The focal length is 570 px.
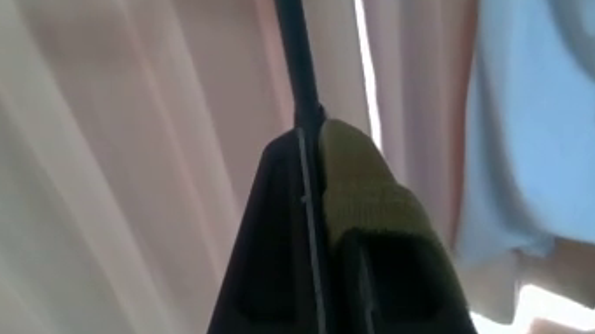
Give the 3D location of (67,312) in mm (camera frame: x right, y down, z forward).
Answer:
(-411, 259, 991)

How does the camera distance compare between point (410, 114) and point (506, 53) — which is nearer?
point (506, 53)

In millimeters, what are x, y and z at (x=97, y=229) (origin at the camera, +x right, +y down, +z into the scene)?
(-313, 98, 873)

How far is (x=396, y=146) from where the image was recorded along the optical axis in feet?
2.76

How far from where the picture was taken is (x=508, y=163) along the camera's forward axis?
2.220 ft

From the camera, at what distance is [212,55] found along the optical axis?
68.4 centimetres

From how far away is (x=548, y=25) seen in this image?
60.8 cm

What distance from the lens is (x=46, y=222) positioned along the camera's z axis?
0.84m

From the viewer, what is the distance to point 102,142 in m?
0.76

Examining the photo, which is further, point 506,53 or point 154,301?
point 154,301

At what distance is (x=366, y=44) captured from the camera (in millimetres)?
731

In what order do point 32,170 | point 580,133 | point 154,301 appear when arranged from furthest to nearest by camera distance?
point 154,301 → point 32,170 → point 580,133

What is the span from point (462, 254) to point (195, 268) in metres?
0.45

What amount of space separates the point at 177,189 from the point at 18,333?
459 mm

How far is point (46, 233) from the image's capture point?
861 mm

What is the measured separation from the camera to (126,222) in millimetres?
861

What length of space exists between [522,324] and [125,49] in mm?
960

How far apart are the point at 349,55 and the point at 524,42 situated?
208 mm

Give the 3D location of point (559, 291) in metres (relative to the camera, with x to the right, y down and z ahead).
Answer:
(0.519, 0.248, 1.146)

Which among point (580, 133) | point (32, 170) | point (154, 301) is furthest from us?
point (154, 301)

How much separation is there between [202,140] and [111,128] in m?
0.12

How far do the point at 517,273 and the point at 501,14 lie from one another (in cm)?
63.5

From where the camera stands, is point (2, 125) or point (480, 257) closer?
point (2, 125)
